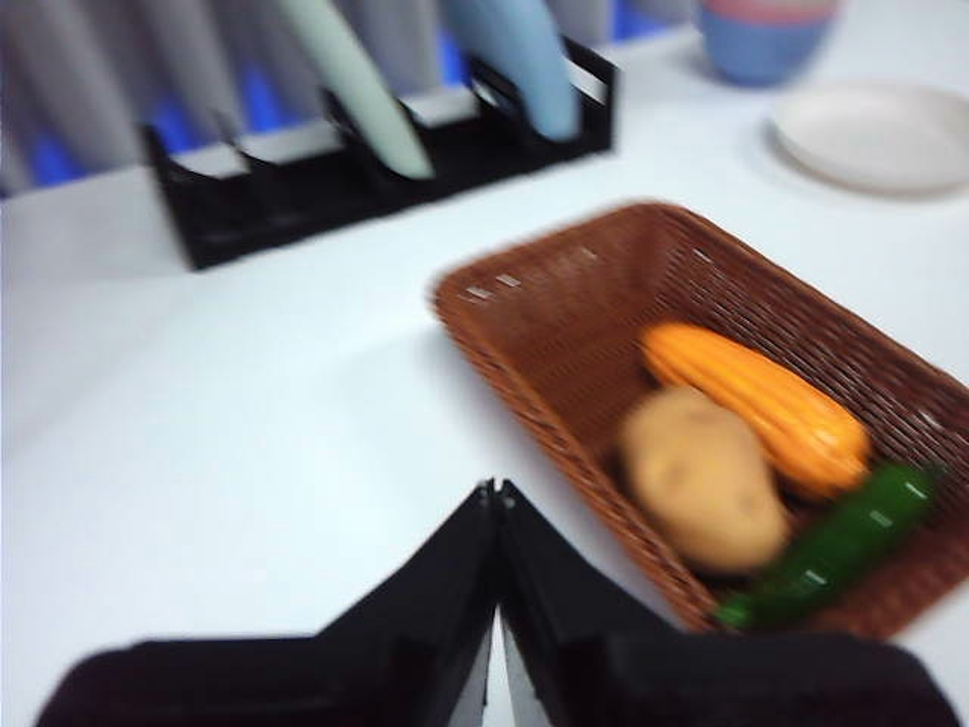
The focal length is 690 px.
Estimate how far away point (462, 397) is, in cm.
44.0
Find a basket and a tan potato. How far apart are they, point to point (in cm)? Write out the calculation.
Basket: at (547, 314), depth ≈ 46.8 cm
Tan potato: at (701, 483), depth ≈ 29.5 cm
Difference in the image plane ≈ 10.1 cm
Depth difference = 46.8 − 29.5 = 17.3 cm
Total distance = √(difference in the image plane² + depth difference²) = √(10.1² + 17.3²) = 20.0 cm
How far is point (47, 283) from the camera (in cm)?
55.0
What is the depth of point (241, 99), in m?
0.72
